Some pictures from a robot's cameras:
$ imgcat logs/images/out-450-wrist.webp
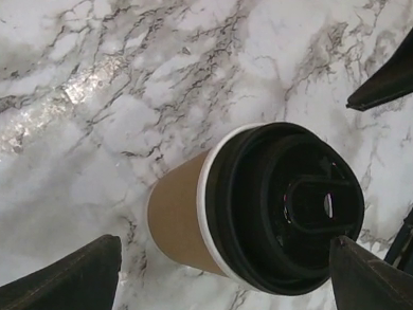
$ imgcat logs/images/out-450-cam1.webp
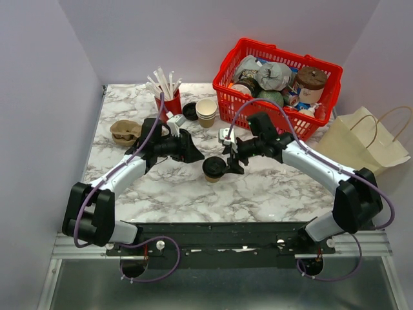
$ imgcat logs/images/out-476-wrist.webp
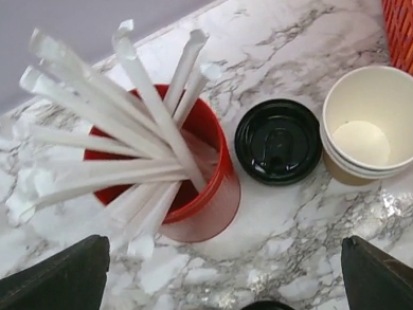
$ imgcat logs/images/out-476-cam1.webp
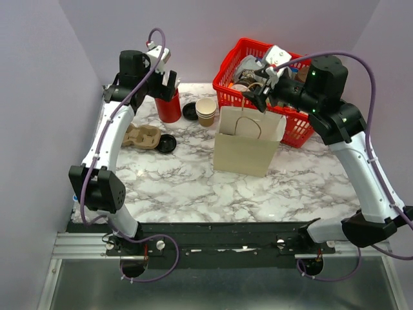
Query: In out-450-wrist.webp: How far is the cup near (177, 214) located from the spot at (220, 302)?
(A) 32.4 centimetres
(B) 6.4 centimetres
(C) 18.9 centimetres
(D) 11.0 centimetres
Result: (D)
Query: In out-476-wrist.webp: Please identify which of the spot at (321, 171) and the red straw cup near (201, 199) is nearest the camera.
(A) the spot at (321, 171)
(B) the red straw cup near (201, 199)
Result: (B)
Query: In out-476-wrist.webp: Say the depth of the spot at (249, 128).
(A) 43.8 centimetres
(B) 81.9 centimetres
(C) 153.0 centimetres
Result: (A)
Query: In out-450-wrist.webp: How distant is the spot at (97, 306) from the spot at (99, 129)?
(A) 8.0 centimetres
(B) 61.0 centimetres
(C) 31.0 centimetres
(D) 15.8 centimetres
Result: (D)
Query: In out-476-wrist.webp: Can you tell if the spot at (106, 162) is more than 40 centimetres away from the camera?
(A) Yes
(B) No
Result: (B)
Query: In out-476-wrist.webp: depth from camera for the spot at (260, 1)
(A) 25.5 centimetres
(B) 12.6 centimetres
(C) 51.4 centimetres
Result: (C)
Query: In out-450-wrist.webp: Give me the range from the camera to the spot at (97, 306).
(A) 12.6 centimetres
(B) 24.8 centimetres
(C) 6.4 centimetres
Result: (A)
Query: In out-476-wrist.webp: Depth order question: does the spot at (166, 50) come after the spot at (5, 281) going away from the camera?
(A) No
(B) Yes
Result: (B)
